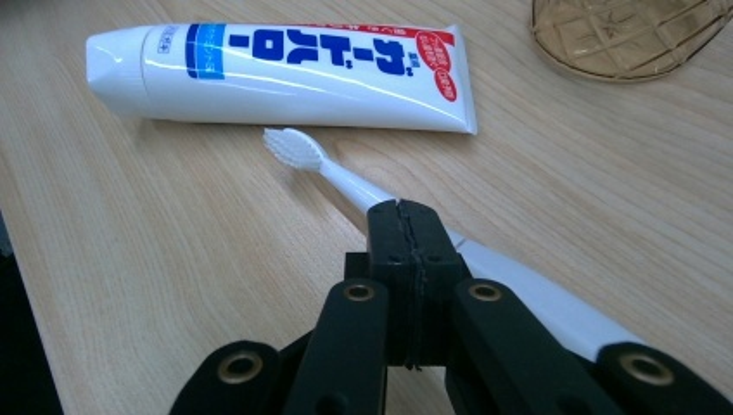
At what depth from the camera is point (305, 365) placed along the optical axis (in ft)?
0.175

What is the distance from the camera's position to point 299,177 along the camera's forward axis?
15.2 centimetres

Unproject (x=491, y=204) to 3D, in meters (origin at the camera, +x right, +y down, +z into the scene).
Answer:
(0.045, -0.001, 0.135)

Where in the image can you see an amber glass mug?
[624, 38]

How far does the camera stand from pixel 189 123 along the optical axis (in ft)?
0.572

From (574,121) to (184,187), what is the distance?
0.161 m

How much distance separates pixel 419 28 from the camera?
159 mm

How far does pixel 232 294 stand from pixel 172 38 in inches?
3.98

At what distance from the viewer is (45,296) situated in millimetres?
141

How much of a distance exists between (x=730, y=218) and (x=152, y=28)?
0.220 meters

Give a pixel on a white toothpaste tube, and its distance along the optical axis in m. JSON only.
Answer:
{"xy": [286, 73], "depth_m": 0.142}

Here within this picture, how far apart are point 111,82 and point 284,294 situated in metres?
0.110

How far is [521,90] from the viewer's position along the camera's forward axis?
158mm

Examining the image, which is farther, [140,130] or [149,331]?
[140,130]

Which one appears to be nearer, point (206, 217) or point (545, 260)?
point (545, 260)

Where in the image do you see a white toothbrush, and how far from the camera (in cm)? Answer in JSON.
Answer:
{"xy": [341, 182], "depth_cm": 12.7}

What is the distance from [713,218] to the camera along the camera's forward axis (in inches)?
4.81

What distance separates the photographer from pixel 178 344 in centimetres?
12.6

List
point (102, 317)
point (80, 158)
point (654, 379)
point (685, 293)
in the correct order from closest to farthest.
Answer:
point (654, 379) → point (685, 293) → point (102, 317) → point (80, 158)

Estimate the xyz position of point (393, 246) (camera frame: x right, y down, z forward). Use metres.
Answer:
(0.006, 0.009, 0.083)
